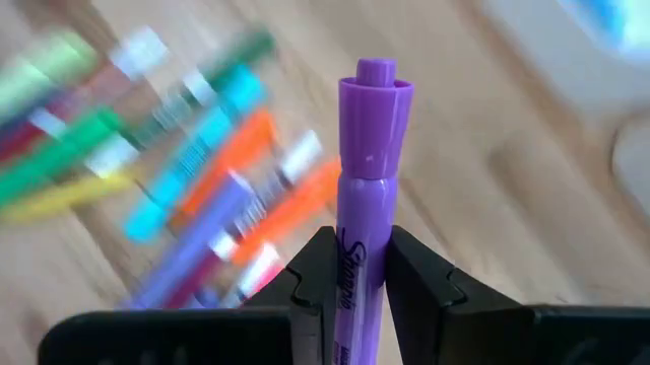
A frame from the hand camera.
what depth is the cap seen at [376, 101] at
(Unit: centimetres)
about 7.5 cm

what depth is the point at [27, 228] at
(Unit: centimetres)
about 20.8 cm

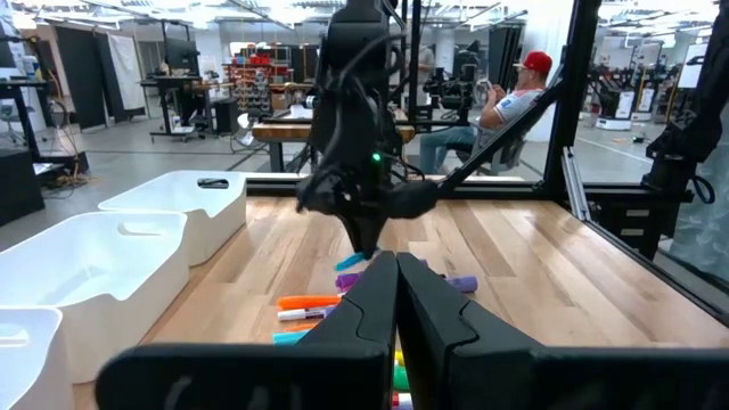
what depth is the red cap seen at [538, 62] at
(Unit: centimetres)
about 235.1 cm

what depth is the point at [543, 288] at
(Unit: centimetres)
about 44.9 cm

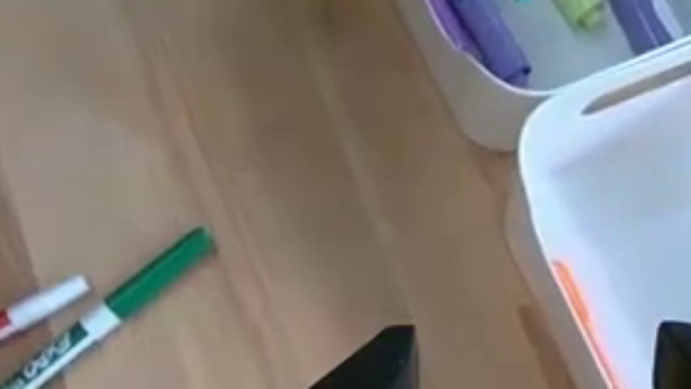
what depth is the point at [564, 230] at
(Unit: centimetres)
about 33.8 cm

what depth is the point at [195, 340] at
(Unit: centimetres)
about 33.1 cm

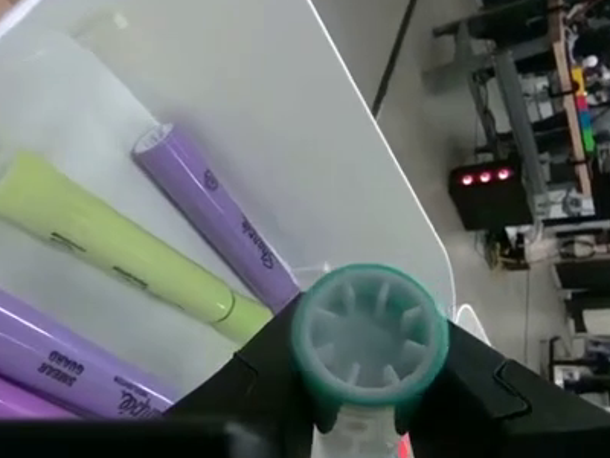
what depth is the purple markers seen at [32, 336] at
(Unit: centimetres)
about 12.8 cm

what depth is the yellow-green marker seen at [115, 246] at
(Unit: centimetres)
about 15.7 cm

